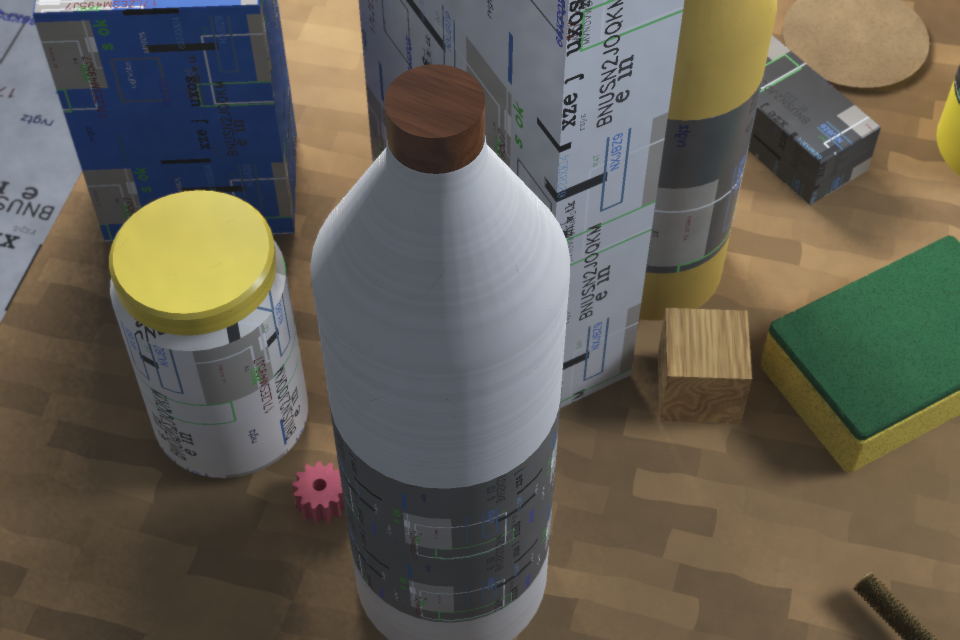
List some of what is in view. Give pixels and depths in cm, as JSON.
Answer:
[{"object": "box", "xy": [174, 101], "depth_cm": 74.0}, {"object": "block", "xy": [704, 365], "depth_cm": 73.1}]

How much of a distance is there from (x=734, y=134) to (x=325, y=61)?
0.30 metres

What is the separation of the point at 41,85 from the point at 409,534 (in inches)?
56.59

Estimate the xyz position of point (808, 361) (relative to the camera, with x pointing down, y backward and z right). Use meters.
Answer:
(0.020, -0.736, 0.156)

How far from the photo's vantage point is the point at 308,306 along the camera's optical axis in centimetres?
80.0

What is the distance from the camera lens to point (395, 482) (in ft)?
1.85

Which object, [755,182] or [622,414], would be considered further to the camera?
[755,182]

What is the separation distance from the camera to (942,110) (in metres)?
0.88

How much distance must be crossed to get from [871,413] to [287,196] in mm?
313

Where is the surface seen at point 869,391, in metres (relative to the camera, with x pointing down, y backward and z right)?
(0.034, -0.726, 0.183)

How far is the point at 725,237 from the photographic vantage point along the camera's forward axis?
2.515ft

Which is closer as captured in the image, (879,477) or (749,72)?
(749,72)

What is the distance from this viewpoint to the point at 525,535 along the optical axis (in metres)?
0.62

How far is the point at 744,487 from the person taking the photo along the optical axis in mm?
738

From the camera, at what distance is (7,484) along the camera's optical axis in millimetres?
739

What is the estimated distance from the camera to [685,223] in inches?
28.80

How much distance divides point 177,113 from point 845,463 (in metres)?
0.36

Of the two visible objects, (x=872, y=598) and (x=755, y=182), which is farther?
(x=755, y=182)
